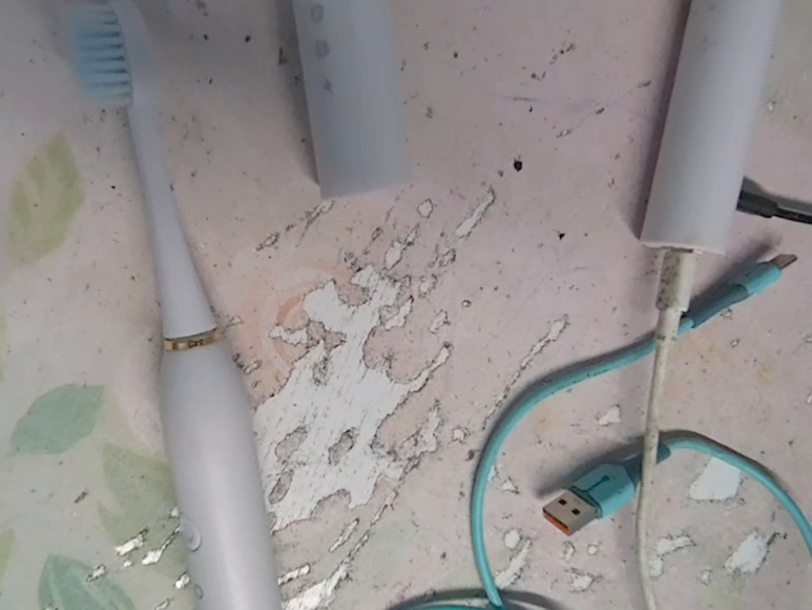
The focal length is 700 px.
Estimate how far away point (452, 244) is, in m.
0.211
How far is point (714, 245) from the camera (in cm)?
20.6
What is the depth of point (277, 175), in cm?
19.3
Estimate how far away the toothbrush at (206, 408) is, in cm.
17.7
